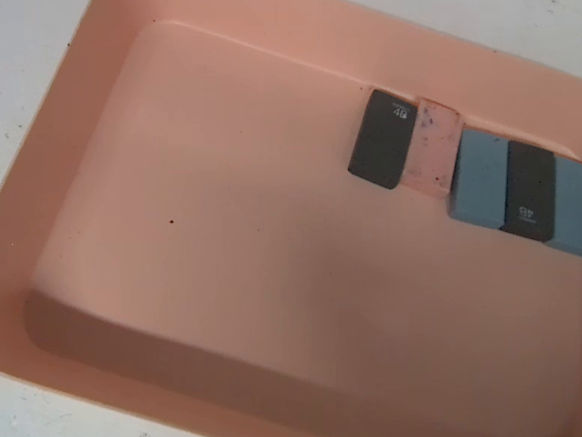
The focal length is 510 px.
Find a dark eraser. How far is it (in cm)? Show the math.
Pixel: (385, 134)
Endpoints: (371, 181), (396, 96)
Size in the image = √((396 − 371)² + (181 − 96)²) = 89 px
True size ≈ 4.6 cm
Distance = focal length × true size / size in the image = 510 × 4.6 / 89 = 26.4 cm
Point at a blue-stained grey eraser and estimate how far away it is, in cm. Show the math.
Pixel: (479, 175)
Endpoints: (474, 223), (490, 134)
Size in the image = √((490 − 474)² + (223 − 134)²) = 90 px
True size ≈ 4.6 cm
Distance = focal length × true size / size in the image = 510 × 4.6 / 90 = 26.1 cm
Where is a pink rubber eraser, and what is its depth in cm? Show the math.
Pixel: (440, 122)
Endpoints: (423, 193), (444, 105)
Size in the image = √((444 − 423)² + (193 − 105)²) = 90 px
True size ≈ 4.7 cm
Distance = focal length × true size / size in the image = 510 × 4.7 / 90 = 26.6 cm
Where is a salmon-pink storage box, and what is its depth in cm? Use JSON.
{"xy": [270, 303], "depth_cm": 22.9}
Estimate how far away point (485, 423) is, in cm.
22.5
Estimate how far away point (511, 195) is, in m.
0.25
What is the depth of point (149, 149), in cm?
24.5
